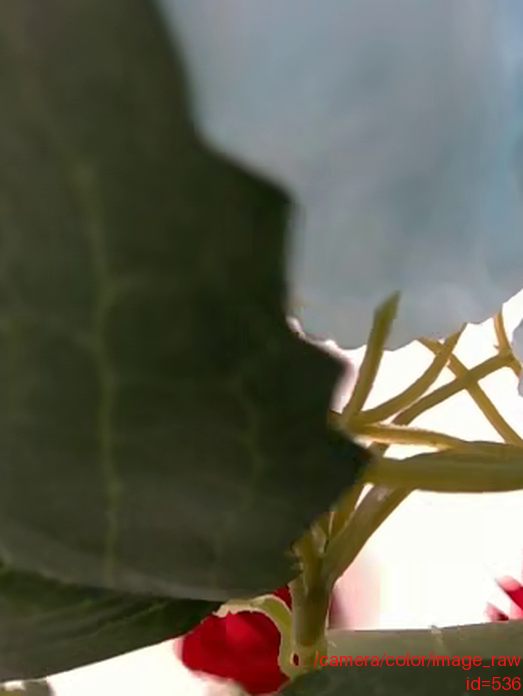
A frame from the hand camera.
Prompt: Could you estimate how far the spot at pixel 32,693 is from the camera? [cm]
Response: 60.0 centimetres

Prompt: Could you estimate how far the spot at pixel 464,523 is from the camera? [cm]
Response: 31.9 centimetres

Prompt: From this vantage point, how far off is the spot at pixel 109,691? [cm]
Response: 51.4 centimetres

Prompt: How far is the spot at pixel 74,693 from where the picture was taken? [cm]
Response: 56.0 centimetres

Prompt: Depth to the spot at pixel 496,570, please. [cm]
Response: 29.4 centimetres

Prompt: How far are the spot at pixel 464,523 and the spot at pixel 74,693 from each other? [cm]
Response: 43.4 centimetres

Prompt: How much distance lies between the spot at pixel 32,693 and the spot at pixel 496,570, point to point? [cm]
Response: 51.4 centimetres

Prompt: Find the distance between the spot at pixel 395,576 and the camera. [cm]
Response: 33.9 centimetres

